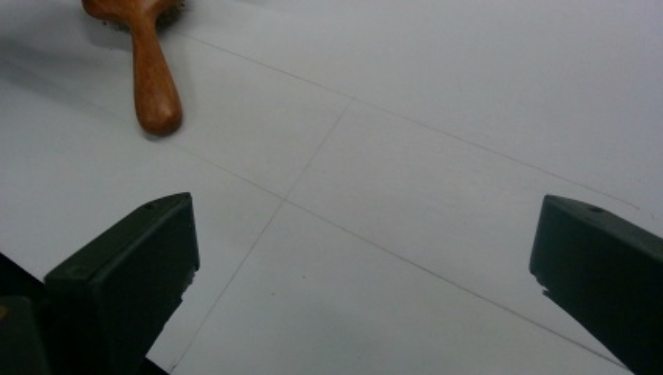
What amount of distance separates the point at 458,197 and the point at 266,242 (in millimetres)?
118

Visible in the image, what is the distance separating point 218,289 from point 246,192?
0.060 m

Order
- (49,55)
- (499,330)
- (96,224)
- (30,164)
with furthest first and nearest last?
1. (49,55)
2. (30,164)
3. (96,224)
4. (499,330)

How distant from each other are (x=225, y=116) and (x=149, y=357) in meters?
0.155

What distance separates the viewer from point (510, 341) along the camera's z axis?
16.9 centimetres

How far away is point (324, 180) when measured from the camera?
0.706ft

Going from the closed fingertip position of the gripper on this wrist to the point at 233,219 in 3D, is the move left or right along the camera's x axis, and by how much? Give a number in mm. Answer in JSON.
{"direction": "left", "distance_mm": 67}

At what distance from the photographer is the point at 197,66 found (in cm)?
26.7

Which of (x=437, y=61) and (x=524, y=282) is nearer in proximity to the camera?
(x=524, y=282)

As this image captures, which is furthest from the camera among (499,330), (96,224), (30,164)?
(30,164)

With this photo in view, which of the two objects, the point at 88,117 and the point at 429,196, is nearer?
the point at 429,196

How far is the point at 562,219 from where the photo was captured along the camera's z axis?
0.258 ft

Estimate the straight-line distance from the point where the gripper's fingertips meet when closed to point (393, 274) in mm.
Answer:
88

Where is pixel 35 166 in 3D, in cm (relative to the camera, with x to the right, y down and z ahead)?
(-20.1, -1.4, 22.9)

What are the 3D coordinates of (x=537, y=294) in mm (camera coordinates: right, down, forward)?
(109, 57, 179)

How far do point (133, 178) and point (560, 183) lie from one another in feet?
0.889

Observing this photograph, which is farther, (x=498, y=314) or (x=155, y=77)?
(x=155, y=77)

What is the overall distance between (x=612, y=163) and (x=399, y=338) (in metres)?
0.176

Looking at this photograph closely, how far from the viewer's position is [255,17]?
11.50 inches

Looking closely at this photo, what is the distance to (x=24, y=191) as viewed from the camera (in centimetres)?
22.0

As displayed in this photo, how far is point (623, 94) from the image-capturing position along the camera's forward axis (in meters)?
0.240

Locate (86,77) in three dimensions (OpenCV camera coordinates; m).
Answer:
(-0.194, -0.087, 0.267)

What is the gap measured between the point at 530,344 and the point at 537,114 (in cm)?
15.1

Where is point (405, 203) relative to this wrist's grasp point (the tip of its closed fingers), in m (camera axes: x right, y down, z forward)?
(0.036, 0.004, 0.093)

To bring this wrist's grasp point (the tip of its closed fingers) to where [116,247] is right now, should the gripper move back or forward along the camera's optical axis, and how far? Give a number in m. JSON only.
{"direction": "back", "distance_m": 0.045}

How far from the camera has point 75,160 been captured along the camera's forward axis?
230mm

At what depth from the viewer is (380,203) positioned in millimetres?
206
